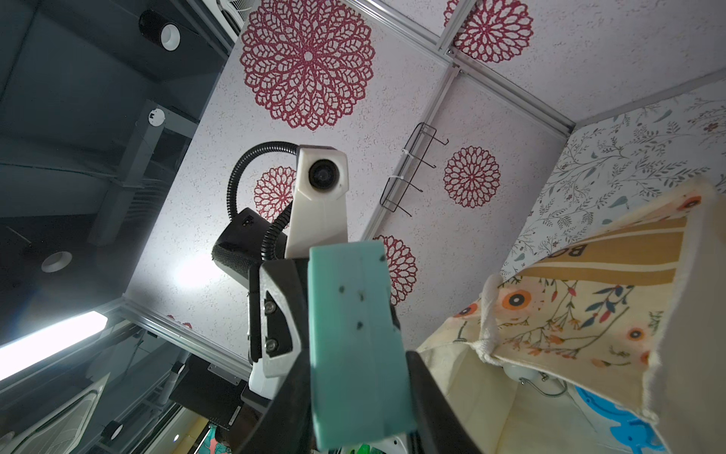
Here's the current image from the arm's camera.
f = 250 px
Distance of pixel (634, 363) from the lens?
0.164 m
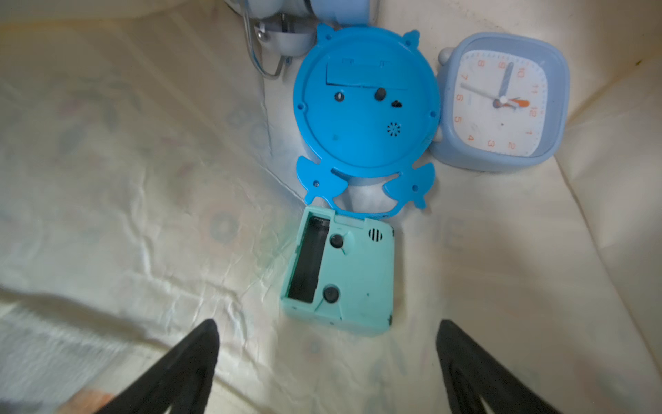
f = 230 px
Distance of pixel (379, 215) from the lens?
0.162 m
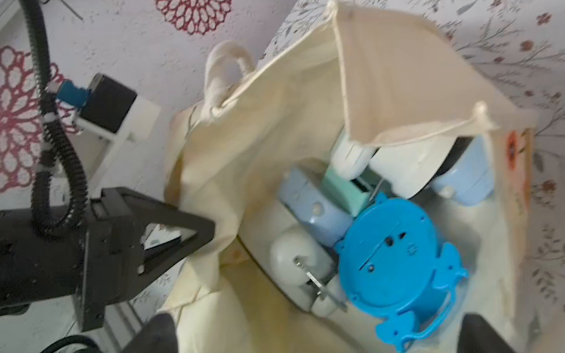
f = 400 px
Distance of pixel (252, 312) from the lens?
0.396 m
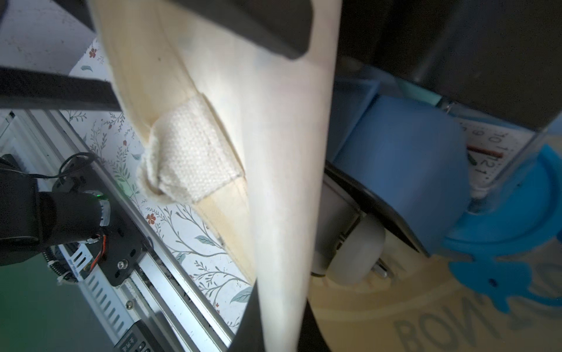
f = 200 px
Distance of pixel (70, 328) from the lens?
0.286 m
